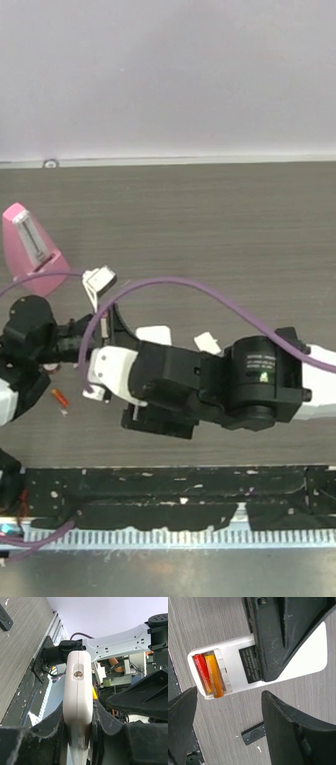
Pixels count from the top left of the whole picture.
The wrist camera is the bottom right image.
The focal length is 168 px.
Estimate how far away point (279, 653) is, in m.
0.145
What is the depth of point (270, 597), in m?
0.121
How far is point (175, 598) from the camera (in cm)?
30.9
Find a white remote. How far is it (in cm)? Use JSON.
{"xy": [306, 655], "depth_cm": 15.9}
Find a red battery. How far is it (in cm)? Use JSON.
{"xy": [202, 672], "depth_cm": 16.2}
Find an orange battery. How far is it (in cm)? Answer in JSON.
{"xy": [214, 675], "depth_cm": 16.1}
